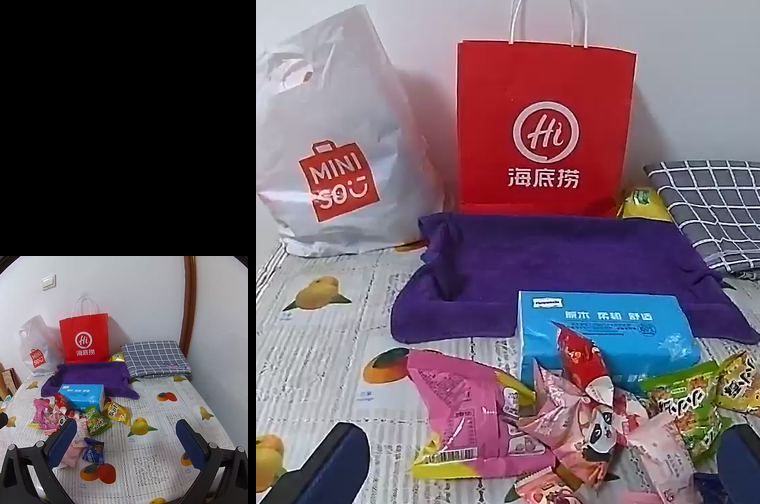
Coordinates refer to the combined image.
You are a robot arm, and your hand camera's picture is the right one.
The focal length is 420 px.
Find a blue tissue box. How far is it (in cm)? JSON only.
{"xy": [606, 332], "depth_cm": 34.7}
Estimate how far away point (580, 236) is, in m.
0.581
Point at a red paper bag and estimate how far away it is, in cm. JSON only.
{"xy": [544, 128], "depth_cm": 50.2}
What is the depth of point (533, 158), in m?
0.527
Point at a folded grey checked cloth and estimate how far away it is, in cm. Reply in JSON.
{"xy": [749, 216], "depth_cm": 62.0}
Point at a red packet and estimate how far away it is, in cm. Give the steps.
Pixel: (582, 360)
Endpoints: (566, 327), (601, 403)
Size in the image = √((601 - 566)² + (403 - 327)²) = 84 px
Real size ≈ 6.1 cm
Depth = focal length × real size / size in the image = 420 × 6.1 / 84 = 30.5 cm
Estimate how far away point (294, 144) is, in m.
0.416
